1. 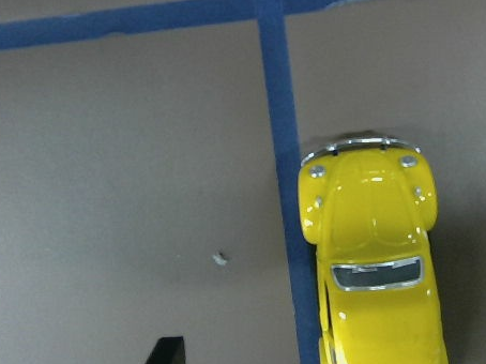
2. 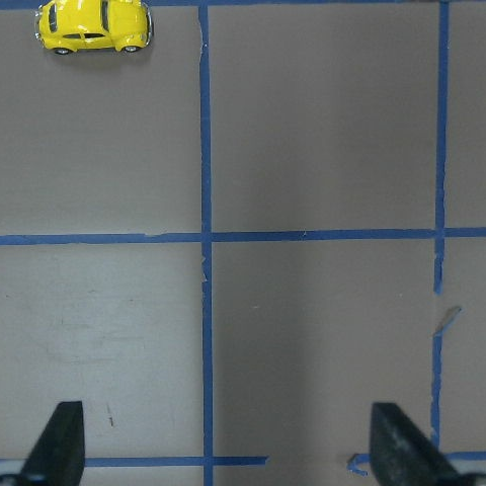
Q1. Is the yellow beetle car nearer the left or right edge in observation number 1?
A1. right

